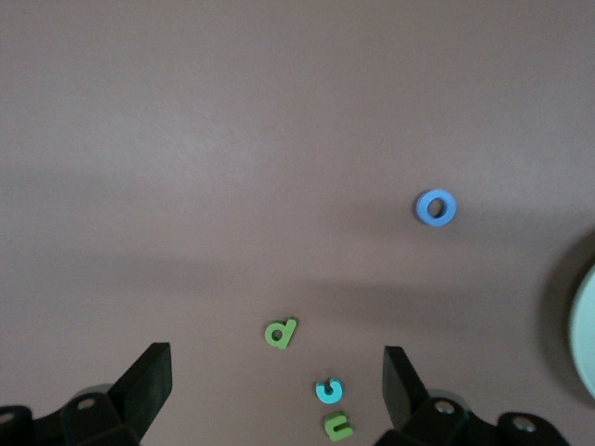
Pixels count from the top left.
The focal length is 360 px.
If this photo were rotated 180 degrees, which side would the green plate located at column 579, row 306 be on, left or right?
left
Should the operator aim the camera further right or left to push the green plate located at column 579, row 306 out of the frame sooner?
left
